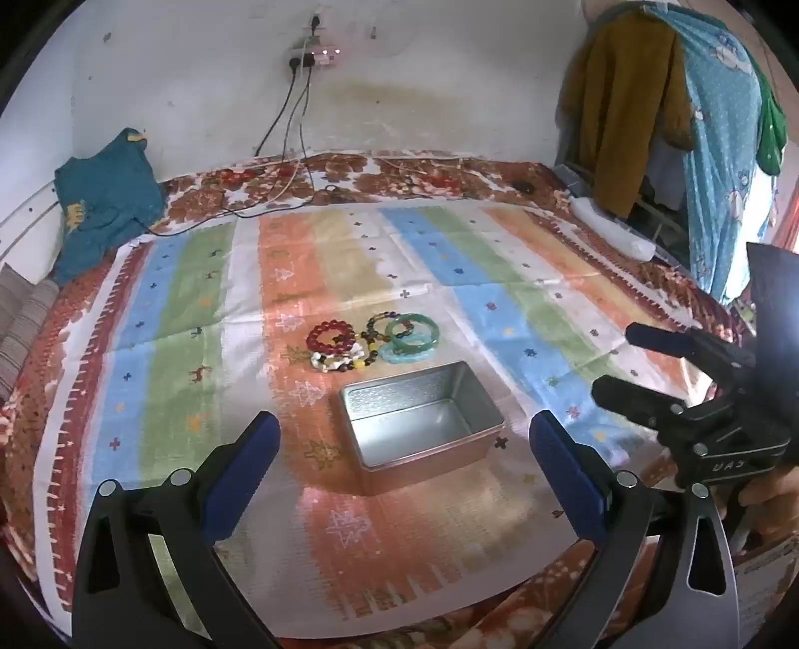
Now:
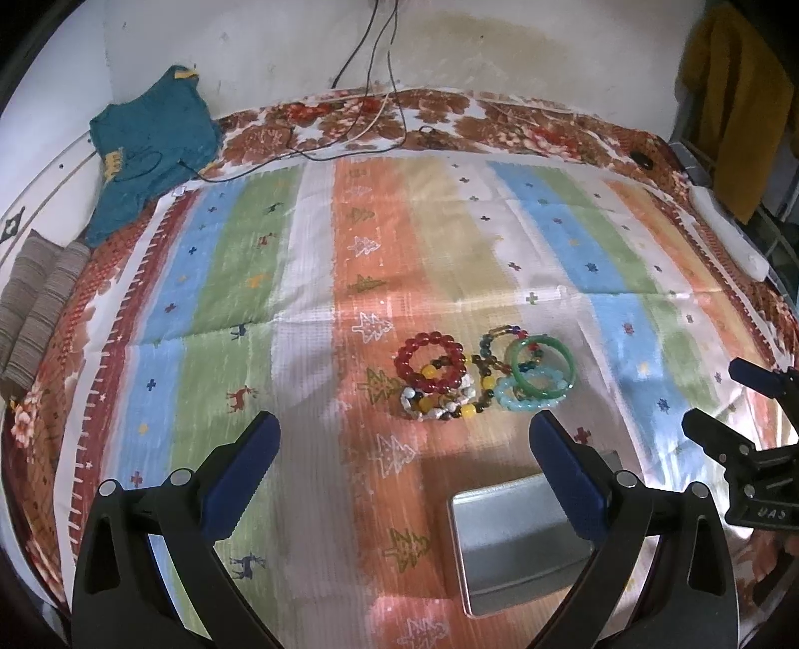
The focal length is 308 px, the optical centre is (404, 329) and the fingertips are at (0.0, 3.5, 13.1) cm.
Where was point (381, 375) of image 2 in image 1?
[297, 350]
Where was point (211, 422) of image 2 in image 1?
[177, 393]
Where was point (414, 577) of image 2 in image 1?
[332, 476]
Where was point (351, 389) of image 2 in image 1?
[276, 357]
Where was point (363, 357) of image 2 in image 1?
[284, 339]
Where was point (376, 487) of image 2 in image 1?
[297, 412]
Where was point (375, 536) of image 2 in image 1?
[298, 444]
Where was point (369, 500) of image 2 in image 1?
[292, 420]
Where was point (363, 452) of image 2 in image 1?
[286, 391]
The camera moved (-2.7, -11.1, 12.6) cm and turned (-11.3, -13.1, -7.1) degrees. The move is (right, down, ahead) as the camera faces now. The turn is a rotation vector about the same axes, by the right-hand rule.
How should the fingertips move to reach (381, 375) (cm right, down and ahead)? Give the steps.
Same point in image 1: (297, 350)
Lens distortion: small
Corrected for the turn = (297, 350) rotated by (11.3, 13.1, 7.1) degrees = (373, 281)
Parallax in y = 281 − 375 = -94 px
Pixels from centre = 281 − 329 = -48 px
Depth = (focal length × move down − pixels from centre × move ahead) ÷ parallax = (308 × (-11.1) − (-48) × 12.6) ÷ (-94) = (-3418.8 − (-604.8)) ÷ (-94) = -2814 ÷ (-94) = 29.9 cm
Right of the camera = (x − centre x) × depth ÷ focal length = (381 − 404) × 29.9 ÷ 308 = -2.2 cm
Down from the camera = (y − centre y) × depth ÷ focal length = (375 − 329) × 29.9 ÷ 308 = 4.5 cm
From the fingertips = (right, down, depth) − fingertips = (-2.2, 4.5, 29.9) − (0.0, 3.5, 13.1) = (-2.2, 1.0, 16.8) cm
Would closing now pinch that exact spot? no
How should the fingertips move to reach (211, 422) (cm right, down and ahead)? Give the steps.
Same point in image 1: (177, 393)
Lens distortion: too large to triangulate
Estimated depth ≈ 24.6 cm
Right of the camera ≈ -18.8 cm
Down from the camera ≈ 9.0 cm
From the fingertips = (right, down, depth) − fingertips = (-18.8, 9.0, 24.6) − (0.0, 3.5, 13.1) = (-18.8, 5.5, 11.5) cm
Would closing now pinch that exact spot? no
